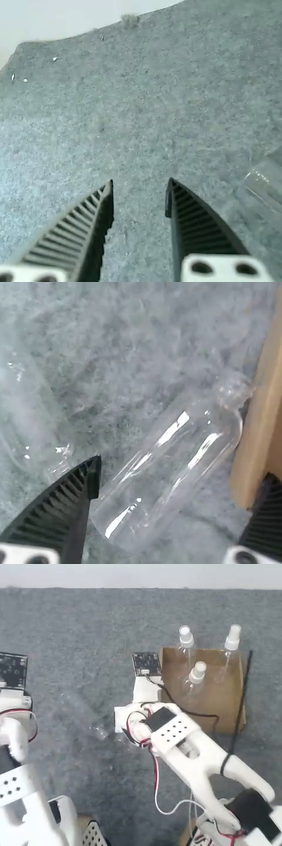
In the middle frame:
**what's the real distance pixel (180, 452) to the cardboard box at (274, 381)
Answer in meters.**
0.07 m.

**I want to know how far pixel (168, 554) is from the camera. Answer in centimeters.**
16 cm.

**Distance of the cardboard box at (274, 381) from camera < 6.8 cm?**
Nope.

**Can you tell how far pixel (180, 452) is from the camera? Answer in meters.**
0.17 m.

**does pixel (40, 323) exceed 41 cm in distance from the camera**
Nope.

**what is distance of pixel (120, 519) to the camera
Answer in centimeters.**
17 cm.

